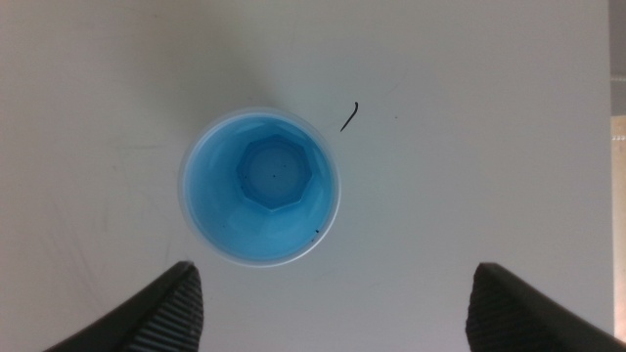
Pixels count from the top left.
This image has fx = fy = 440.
side shift to align with the cup (mm; positive means right) ... -38
approach-axis distance from the gripper tips to the cup (mm) ... 154
